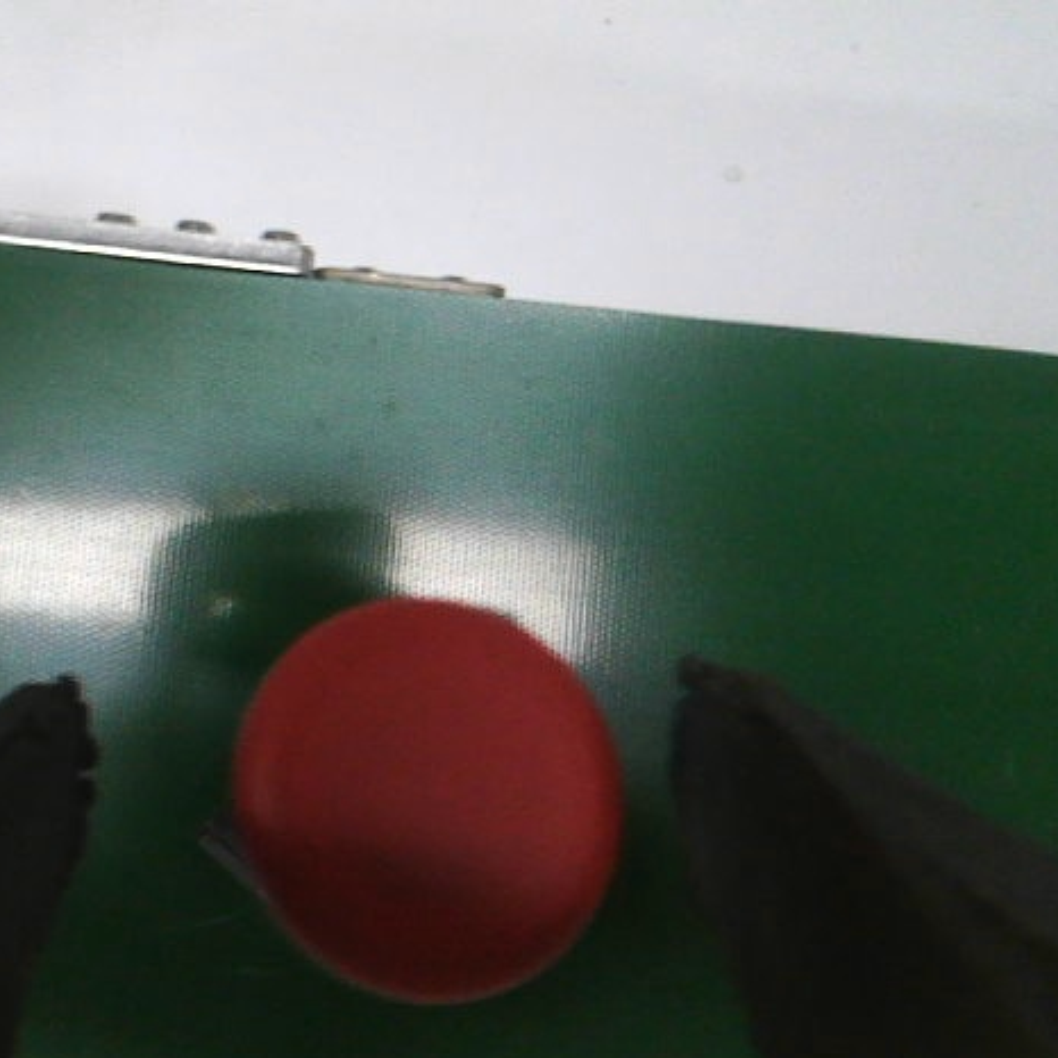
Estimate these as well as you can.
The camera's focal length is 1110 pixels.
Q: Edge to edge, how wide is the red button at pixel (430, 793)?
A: Close to 4.4 cm.
